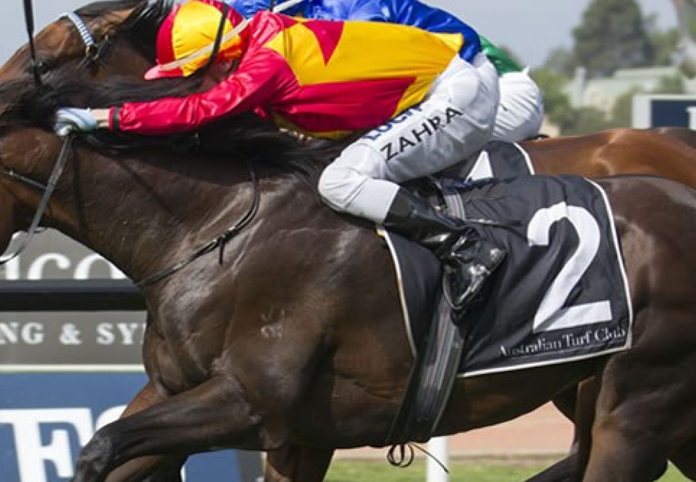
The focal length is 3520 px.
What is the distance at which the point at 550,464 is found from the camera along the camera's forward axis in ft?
62.6

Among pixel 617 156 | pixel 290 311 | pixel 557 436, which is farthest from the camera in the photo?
pixel 557 436

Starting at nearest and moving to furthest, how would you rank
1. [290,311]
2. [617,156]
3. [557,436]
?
[290,311]
[617,156]
[557,436]

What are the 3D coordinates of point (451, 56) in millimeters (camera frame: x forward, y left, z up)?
(10556, -309, 554)

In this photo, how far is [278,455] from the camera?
11.0 m

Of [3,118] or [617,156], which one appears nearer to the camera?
[3,118]

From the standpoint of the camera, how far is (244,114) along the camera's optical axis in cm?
989

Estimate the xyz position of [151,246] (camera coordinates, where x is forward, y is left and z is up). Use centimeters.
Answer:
(980, 55, -1)

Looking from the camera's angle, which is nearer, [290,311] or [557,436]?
[290,311]

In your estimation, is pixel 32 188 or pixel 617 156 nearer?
pixel 32 188

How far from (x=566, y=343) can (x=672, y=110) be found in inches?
231

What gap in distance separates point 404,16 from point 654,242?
6.81 ft

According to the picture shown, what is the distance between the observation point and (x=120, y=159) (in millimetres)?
9809

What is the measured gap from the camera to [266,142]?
9.97 meters

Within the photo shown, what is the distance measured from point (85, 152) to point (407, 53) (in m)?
1.03

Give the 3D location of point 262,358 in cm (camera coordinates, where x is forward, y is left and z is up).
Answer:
(937, 23, -31)

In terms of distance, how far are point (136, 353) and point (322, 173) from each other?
6.90 m

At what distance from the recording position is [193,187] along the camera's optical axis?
984cm

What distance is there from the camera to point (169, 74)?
10.2m

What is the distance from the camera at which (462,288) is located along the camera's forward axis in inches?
375

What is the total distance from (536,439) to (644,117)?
6.07 m

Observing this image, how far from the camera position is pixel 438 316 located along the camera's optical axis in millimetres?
9599

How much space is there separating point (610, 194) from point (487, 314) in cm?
64
